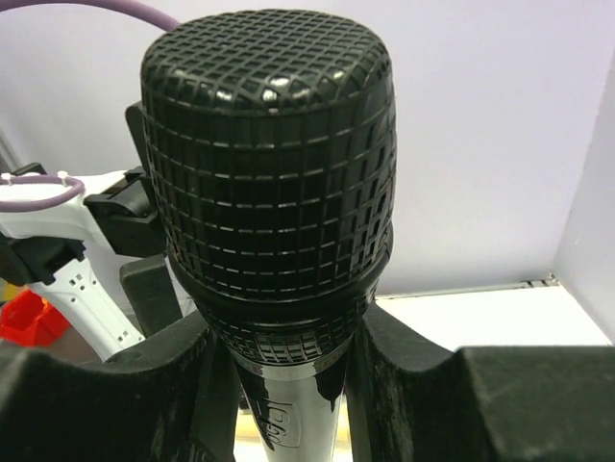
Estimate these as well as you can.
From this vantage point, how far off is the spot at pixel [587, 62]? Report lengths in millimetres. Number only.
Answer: 597
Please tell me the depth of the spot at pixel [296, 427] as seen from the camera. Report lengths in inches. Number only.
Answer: 5
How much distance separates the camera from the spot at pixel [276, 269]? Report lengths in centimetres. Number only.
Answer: 7
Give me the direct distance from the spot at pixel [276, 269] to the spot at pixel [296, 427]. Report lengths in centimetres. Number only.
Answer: 7
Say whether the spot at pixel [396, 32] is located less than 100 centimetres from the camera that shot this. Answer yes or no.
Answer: Yes
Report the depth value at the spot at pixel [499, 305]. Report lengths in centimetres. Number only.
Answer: 76
